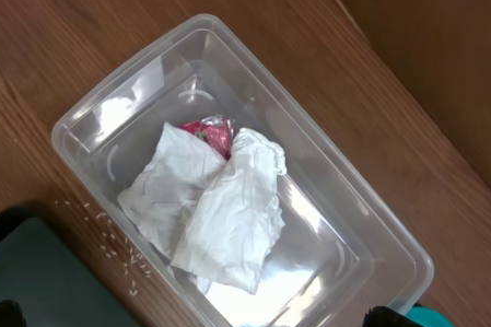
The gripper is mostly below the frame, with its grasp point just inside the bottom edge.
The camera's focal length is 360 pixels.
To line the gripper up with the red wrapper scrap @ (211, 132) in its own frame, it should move 2cm right and 4cm down.
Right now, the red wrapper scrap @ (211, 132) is 31cm from the gripper tips.
